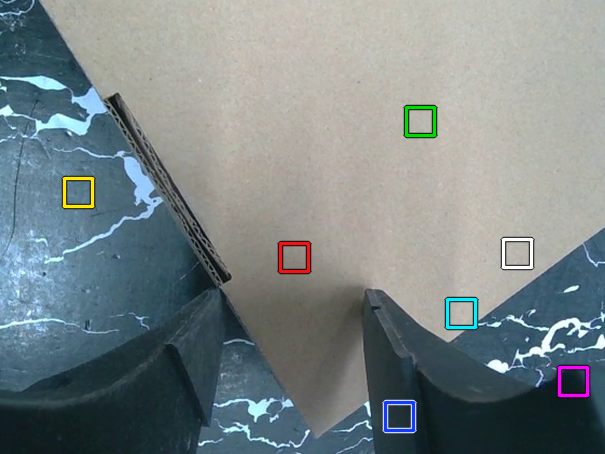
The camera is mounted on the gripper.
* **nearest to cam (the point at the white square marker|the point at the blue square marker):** The point at the blue square marker
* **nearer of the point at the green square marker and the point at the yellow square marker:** The point at the green square marker
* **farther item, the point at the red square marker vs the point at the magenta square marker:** The point at the red square marker
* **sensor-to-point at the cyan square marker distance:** 16 cm
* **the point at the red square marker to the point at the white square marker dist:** 8 cm
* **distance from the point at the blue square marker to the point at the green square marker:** 10 cm
